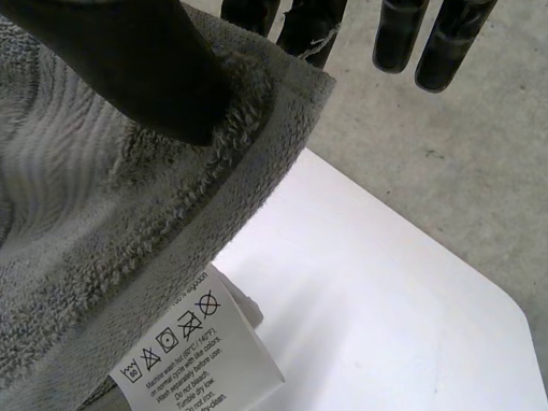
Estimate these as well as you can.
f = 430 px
how much farther is the point at (395, 296) compared to the point at (384, 356)
A) 12.5 cm
B) 8.1 cm
Answer:
B)
I'd like the distance from the camera to the point at (510, 267).
A) 166.2 cm
B) 63.6 cm
C) 102.8 cm
Answer:
B)
Compute the depth of the point at (340, 303) in camera coordinates.
A) 80.8 cm
B) 46.1 cm
Answer:
B)
Checking: how far is the point at (510, 267) from the point at (395, 296)?
A) 47.8 cm
B) 23.6 cm
Answer:
B)
Let me know the depth of the point at (521, 223).
A) 28.0 cm
B) 61.4 cm
Answer:
B)
Give me the range from the camera to the point at (344, 247).
A) 27.4 cm
B) 13.9 cm
C) 53.9 cm
Answer:
C)
Tell me if the point at (504, 154) is beyond 100 cm from the camera.
A) Yes
B) No
Answer:
B)
